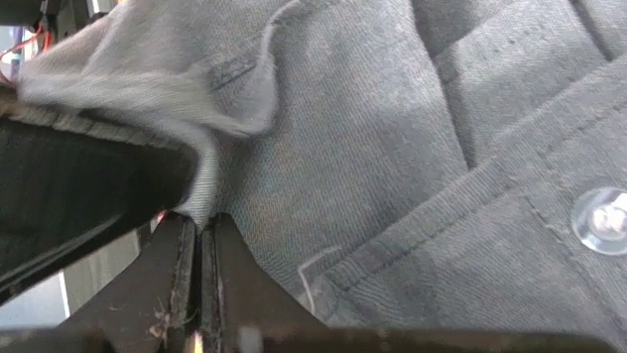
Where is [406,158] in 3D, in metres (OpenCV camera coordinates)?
(0.019, -0.004, 0.141)

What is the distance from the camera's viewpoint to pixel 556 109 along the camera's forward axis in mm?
123

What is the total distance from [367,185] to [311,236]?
0.060 ft

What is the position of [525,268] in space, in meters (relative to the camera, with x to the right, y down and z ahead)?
(0.040, 0.018, 0.133)

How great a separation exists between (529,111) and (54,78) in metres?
0.094

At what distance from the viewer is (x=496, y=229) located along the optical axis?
0.133 m

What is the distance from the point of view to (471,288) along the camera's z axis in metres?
0.140

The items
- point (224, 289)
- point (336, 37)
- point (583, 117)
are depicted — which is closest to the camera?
point (224, 289)

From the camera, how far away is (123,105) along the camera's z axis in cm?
12.7

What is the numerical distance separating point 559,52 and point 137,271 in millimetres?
86

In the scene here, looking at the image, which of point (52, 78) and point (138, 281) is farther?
point (52, 78)

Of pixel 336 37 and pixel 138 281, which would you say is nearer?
pixel 138 281

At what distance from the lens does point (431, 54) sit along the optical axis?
138 millimetres

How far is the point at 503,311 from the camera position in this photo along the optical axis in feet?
0.456

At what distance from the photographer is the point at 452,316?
14.4 centimetres

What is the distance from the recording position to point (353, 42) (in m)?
0.143

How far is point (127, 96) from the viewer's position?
0.128 metres

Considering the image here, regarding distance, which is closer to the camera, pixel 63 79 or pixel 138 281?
pixel 138 281

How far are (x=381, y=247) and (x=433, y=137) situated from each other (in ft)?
0.088

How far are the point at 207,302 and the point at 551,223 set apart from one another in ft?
0.229

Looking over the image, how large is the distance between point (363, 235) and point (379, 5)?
0.050m

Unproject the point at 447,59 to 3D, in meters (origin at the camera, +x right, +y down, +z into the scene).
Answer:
(0.027, -0.024, 0.135)

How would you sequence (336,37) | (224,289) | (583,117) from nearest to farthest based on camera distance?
(224,289) < (583,117) < (336,37)
